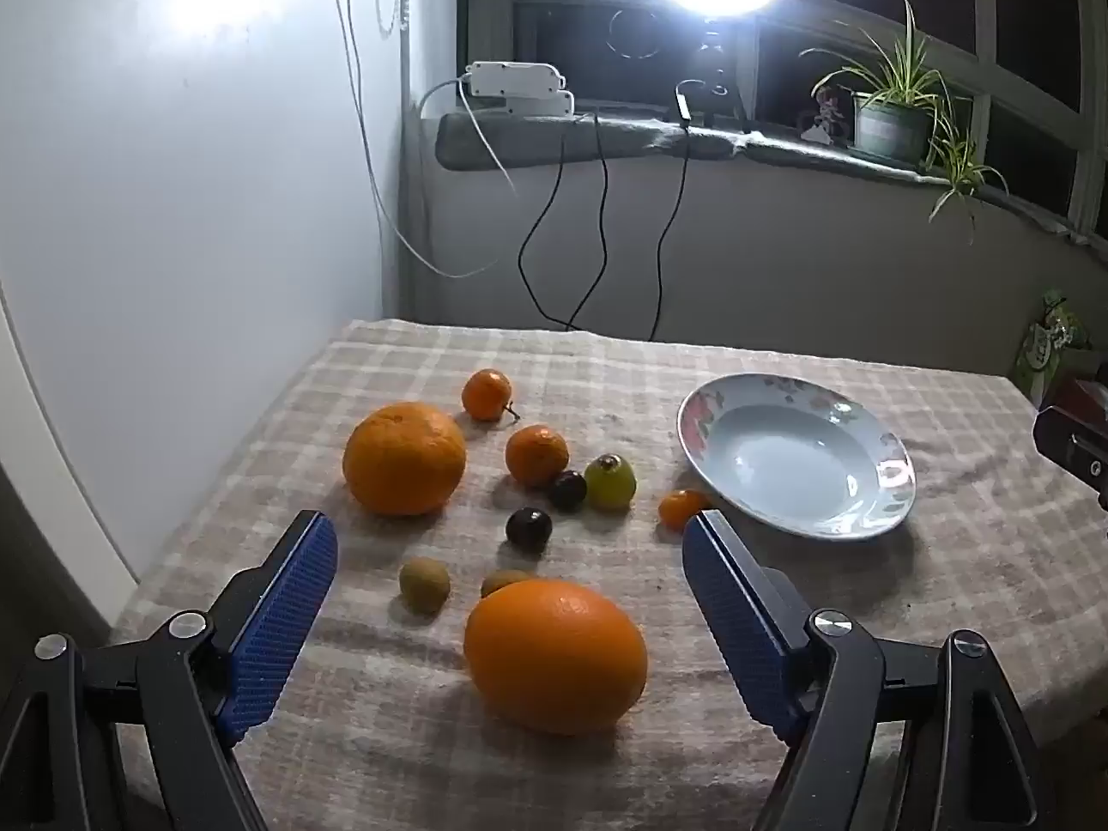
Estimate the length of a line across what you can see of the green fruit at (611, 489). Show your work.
Physical span ≈ 3.5 cm
Edge pixels: (608, 453), (613, 510)
Span in the image = √((613 - 608)² + (510 - 453)²) = 57 px
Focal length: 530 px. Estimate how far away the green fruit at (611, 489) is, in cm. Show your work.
Distance from the camera = focal length · physical span / span in the image = 530 · 3.5 / 57 = 32.5 cm
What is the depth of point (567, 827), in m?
0.151
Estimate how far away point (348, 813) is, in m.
0.151
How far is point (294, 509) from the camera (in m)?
0.304
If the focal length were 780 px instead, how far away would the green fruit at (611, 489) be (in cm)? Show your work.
Distance from the camera = focal length · physical span / span in the image = 780 · 3.5 / 57 = 47.9 cm
